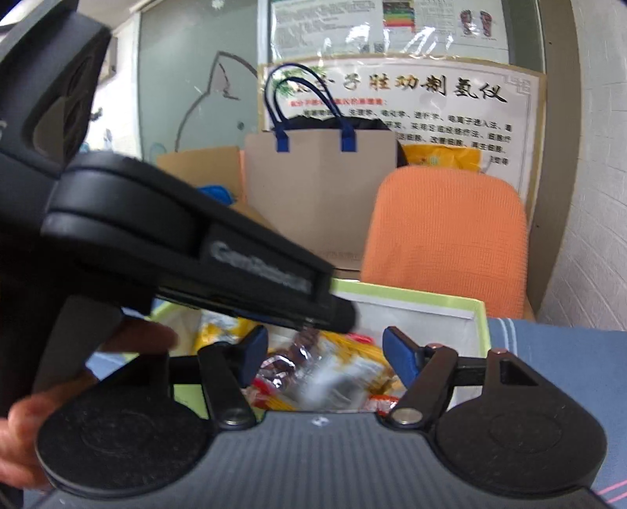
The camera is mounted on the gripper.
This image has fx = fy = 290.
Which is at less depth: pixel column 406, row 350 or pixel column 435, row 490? Pixel column 435, row 490 is closer to the camera.
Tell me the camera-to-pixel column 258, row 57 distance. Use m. Approximately 0.867 meters.
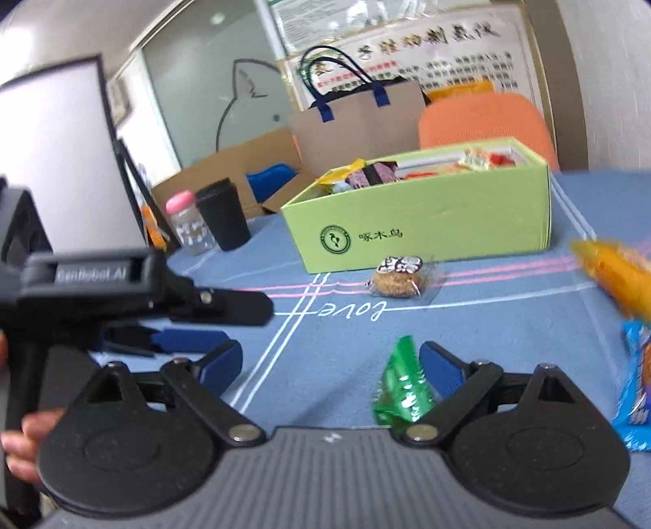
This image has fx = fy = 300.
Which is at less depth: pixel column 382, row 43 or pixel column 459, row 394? Pixel column 459, row 394 is closer to the camera.
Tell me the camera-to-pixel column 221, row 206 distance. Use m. Approximately 0.508 meters.
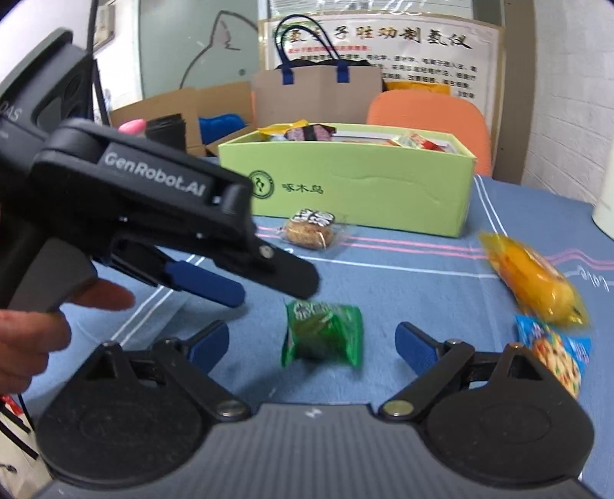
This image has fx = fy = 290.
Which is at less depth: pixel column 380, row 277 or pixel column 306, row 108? Pixel column 380, row 277 is closer to the camera.
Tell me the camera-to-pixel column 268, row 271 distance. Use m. Approximately 0.116 meters.
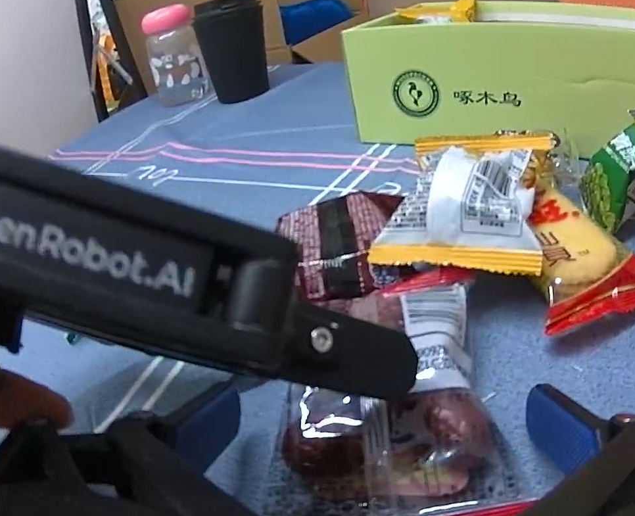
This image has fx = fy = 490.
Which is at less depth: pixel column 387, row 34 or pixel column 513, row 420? Pixel column 513, row 420 is closer to the camera.
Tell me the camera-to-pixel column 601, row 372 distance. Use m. Approximately 0.153 meters.
